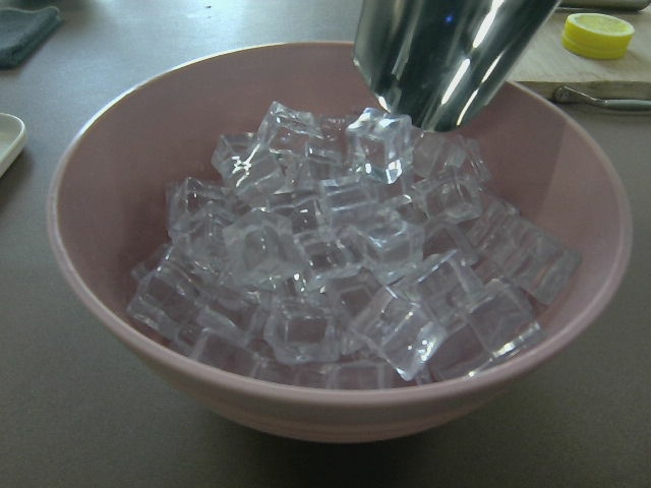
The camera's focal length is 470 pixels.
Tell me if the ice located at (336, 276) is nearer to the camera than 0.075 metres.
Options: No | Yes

No

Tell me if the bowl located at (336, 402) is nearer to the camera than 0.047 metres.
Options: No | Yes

No

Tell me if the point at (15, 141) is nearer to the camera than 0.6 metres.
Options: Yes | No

Yes

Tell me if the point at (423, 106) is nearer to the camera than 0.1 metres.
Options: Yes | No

No

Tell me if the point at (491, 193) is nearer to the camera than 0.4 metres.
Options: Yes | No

Yes

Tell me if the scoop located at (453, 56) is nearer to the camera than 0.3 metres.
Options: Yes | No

Yes

